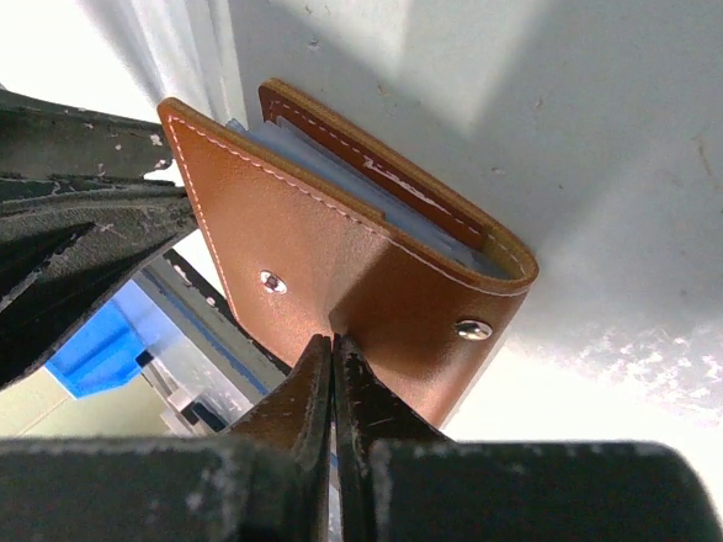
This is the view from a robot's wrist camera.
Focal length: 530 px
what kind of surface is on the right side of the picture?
it's a smooth, pale grey-white surface with some scuffs and specks on it.
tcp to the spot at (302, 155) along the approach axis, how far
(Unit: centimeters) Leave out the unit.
1.0
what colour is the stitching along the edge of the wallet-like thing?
white
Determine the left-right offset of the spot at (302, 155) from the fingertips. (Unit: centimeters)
0.6 left
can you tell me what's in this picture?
a brown leather-look card holder with clear plastic sleeves inside is by a pale, scuffed surface, with worn black gripper fingers around it and a bright blue object in the background.
